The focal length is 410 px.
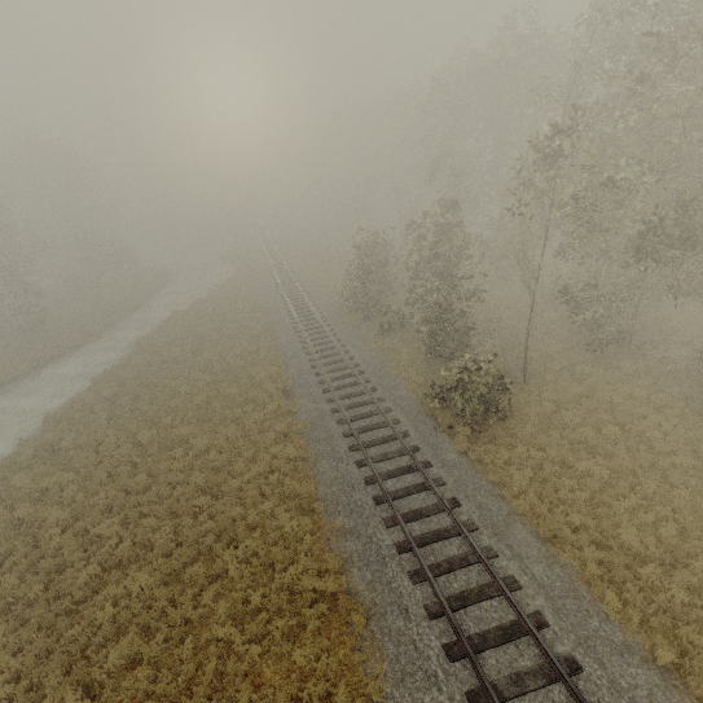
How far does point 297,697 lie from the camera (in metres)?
8.94

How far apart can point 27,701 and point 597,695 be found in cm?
1299

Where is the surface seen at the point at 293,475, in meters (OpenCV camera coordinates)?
(-2.32, 4.93, 15.99)

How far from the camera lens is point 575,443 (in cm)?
1588

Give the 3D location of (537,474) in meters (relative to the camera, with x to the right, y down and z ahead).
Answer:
(6.39, 4.27, 14.39)

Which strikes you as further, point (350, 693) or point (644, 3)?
point (644, 3)

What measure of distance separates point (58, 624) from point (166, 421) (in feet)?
33.3

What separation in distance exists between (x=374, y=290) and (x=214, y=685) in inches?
948

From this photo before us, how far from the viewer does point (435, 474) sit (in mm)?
14294

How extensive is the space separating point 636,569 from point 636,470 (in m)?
3.61

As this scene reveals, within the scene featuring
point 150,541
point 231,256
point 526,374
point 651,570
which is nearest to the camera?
point 651,570

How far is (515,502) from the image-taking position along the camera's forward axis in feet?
42.6

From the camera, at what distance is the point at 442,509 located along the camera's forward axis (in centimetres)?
1277

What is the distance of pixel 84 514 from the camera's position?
15.0m

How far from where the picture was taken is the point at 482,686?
27.4 ft

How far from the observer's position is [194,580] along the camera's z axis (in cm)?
1184

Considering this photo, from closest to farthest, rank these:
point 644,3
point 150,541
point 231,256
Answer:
1. point 150,541
2. point 644,3
3. point 231,256

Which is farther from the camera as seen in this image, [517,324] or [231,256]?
[231,256]

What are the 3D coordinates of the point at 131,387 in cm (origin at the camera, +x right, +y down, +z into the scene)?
(-1317, 220, 2402)

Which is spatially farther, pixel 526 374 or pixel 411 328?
pixel 411 328

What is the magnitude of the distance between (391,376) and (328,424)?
5046 mm
